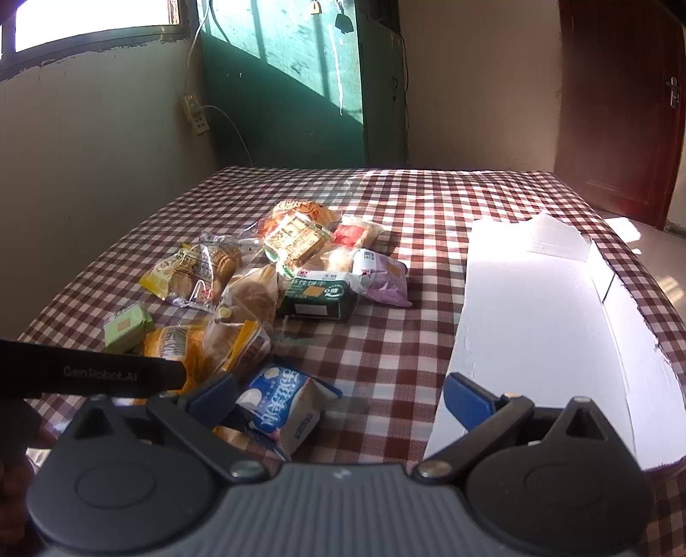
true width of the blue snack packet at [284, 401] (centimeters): 5.0
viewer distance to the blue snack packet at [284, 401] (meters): 0.185
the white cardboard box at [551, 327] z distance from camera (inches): 9.6
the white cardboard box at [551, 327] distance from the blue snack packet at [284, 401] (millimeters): 235
